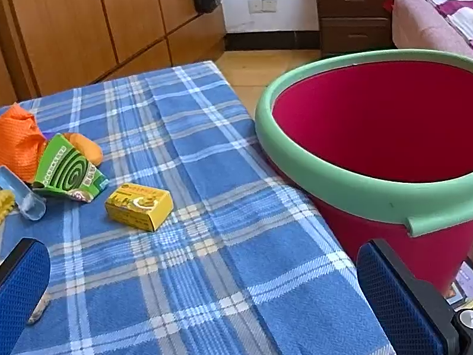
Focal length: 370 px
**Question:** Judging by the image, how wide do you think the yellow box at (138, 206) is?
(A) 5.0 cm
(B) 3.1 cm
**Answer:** B

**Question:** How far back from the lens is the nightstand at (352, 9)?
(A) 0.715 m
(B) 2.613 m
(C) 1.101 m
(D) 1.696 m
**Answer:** D

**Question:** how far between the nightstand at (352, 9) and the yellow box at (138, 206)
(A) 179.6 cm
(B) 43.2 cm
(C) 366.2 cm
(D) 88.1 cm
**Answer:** A

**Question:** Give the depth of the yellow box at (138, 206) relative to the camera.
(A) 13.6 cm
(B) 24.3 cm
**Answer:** B

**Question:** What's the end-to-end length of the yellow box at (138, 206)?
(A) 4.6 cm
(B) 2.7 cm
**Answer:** A

